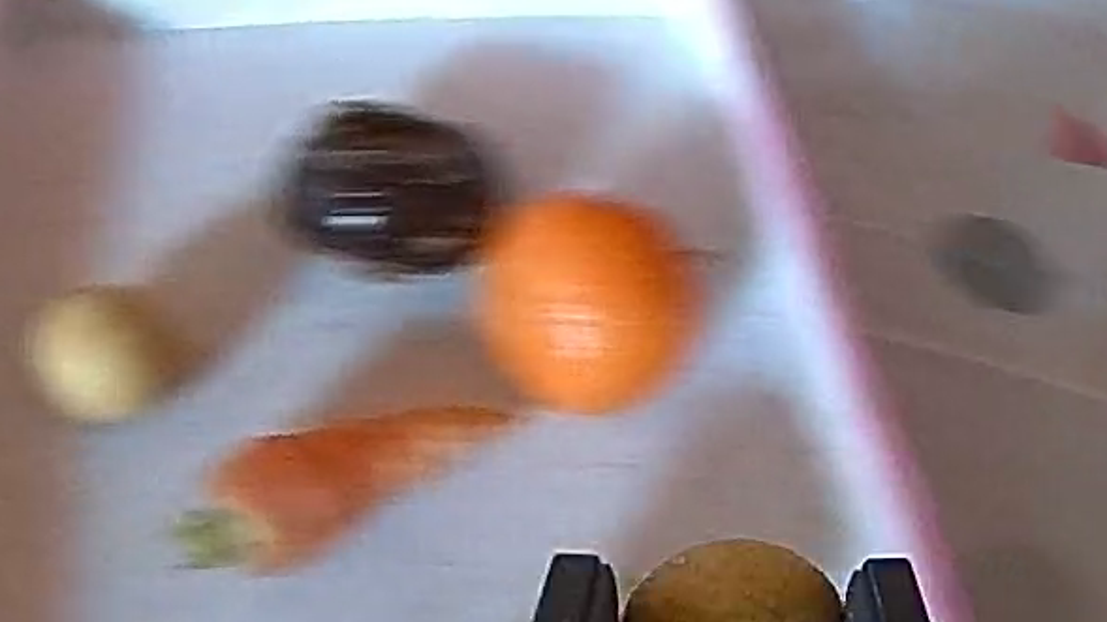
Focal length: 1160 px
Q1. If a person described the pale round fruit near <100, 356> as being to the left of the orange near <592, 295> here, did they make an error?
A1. no

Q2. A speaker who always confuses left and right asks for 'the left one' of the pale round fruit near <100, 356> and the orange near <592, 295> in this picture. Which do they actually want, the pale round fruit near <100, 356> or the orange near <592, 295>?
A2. the orange

